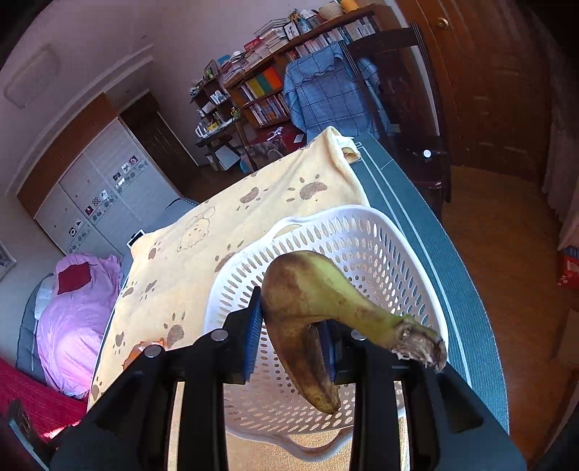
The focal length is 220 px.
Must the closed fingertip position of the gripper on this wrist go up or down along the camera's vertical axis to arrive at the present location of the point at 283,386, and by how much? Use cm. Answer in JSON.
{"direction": "down", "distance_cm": 9.4}

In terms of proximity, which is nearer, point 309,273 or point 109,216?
point 309,273

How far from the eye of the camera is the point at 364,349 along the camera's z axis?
7.0cm

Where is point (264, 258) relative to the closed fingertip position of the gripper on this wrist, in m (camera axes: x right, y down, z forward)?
(-0.023, -0.016, 0.087)

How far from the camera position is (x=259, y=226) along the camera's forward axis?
0.346 m

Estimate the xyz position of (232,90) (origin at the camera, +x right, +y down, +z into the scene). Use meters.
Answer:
(-0.528, -1.430, 1.778)

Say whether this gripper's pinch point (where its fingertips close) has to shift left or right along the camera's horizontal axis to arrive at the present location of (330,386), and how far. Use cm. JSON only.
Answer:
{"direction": "right", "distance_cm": 2.2}

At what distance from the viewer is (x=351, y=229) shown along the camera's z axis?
0.188m

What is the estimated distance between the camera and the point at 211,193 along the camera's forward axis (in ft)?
10.188

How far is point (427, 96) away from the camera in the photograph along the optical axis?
90.4 cm

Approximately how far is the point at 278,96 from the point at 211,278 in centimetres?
176.3

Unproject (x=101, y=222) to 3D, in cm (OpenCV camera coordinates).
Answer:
(-317.5, -25.6, 282.2)

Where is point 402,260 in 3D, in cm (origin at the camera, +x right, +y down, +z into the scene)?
(7.9, 1.6, 13.7)

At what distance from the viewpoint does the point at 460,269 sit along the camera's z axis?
0.163 meters

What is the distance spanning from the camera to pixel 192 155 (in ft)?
16.195

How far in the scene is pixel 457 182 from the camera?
1.037 metres

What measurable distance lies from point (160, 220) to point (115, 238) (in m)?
1.820

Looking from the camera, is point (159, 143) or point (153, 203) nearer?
point (153, 203)

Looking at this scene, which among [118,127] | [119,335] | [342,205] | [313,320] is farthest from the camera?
[118,127]

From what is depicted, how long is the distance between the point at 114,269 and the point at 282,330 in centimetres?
257.0

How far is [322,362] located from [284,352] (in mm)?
20

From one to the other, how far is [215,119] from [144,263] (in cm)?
278.0

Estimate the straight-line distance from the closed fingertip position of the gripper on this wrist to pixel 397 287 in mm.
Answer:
86

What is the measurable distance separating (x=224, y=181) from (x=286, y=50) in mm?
2284

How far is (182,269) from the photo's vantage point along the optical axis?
39.2 centimetres

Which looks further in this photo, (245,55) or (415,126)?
(245,55)

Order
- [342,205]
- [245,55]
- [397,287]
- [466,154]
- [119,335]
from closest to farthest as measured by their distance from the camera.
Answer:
[397,287] → [342,205] → [119,335] → [466,154] → [245,55]
